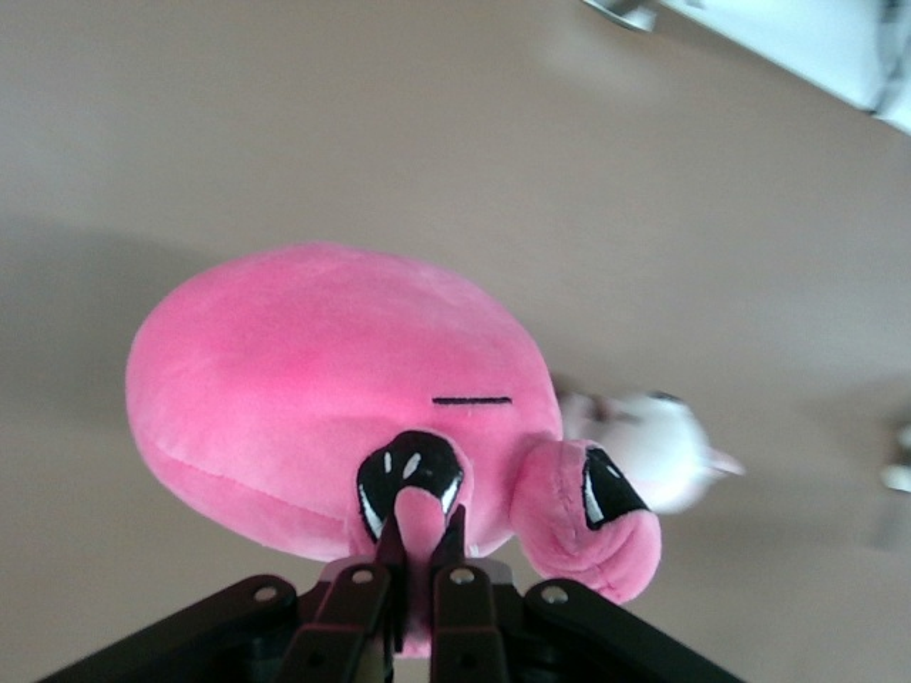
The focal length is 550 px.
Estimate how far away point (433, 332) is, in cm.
19.2
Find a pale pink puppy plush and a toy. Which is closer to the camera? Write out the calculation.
Pale pink puppy plush: at (323, 390), depth ≈ 17.4 cm
Toy: at (649, 433), depth ≈ 48.8 cm
Comparison: 17.4 < 48.8
Closer: pale pink puppy plush
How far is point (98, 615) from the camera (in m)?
0.498
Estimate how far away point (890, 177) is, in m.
0.732
